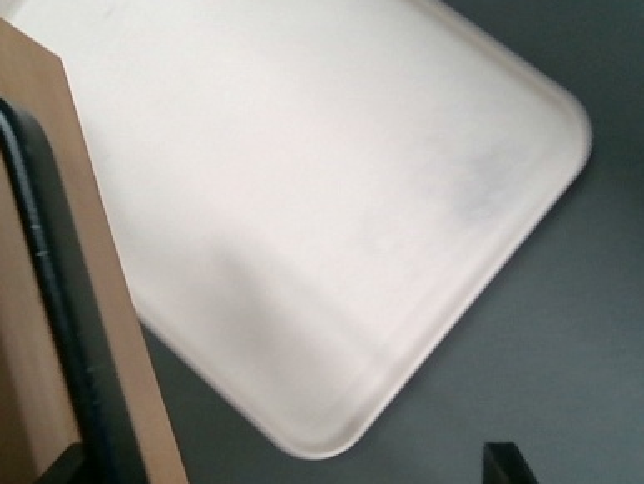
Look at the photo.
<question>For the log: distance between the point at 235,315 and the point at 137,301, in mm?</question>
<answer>Approx. 69 mm</answer>
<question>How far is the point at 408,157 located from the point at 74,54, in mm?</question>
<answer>Approx. 246 mm</answer>
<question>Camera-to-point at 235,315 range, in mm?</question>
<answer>Approx. 415 mm</answer>
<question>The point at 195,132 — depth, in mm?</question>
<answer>Approx. 430 mm</answer>
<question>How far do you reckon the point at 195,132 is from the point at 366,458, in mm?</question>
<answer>Approx. 238 mm</answer>
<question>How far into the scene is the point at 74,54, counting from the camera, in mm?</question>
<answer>Approx. 449 mm</answer>
